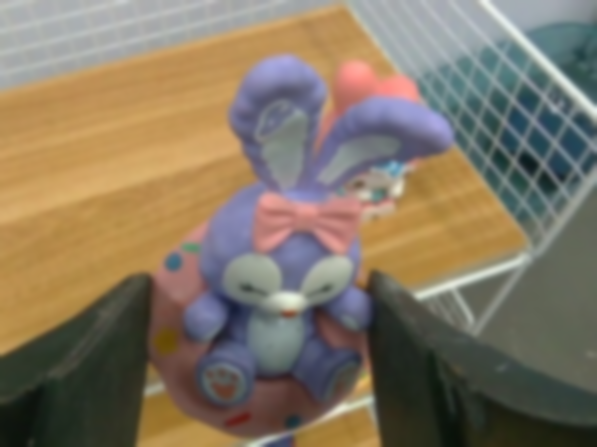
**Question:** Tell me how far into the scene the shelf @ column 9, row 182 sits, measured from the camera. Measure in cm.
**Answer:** Approximately 25.6 cm.

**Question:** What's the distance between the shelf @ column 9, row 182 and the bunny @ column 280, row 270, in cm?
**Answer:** 19.9 cm or so.

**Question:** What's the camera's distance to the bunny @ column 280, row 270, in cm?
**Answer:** 11.5 cm or so.

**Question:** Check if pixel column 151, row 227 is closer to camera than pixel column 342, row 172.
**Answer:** No

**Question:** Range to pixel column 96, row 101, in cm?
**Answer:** Close to 28.9 cm.

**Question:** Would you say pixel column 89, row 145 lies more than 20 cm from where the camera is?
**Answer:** Yes

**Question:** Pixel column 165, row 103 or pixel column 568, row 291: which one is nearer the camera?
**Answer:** I'd say pixel column 165, row 103.

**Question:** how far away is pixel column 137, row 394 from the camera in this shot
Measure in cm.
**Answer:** About 12.2 cm.

